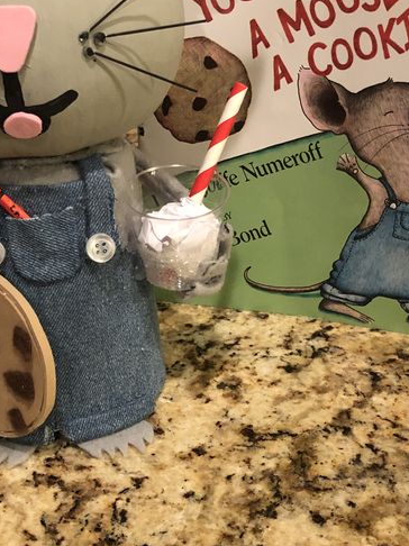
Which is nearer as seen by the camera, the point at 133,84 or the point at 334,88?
the point at 133,84

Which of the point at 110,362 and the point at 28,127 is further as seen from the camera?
the point at 110,362

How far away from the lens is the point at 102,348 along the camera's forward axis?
1.87 ft

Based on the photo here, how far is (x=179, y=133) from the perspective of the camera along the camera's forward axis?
26.4 inches

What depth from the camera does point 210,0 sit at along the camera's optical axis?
2.04ft

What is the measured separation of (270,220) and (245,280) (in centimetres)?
6

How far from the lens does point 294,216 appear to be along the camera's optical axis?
67cm

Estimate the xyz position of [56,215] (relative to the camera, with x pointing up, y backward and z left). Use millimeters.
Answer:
(36, -535, 91)

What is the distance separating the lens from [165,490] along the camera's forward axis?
555mm

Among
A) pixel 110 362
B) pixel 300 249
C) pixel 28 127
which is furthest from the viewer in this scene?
pixel 300 249

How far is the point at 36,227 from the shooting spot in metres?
0.53

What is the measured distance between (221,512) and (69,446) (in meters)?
0.12

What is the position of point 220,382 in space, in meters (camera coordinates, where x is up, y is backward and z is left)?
(-0.08, -0.65, -0.01)

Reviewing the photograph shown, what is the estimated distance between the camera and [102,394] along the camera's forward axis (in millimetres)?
582

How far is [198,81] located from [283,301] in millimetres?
190

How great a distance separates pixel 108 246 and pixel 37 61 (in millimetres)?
134

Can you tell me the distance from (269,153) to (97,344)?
200mm

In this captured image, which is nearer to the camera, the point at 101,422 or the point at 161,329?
the point at 101,422

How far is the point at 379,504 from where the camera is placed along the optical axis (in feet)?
1.78

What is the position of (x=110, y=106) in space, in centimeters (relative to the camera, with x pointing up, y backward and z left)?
(9, -49, 5)

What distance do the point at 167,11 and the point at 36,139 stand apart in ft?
0.35

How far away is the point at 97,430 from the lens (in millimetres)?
586

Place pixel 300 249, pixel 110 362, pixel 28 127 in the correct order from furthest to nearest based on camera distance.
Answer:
1. pixel 300 249
2. pixel 110 362
3. pixel 28 127
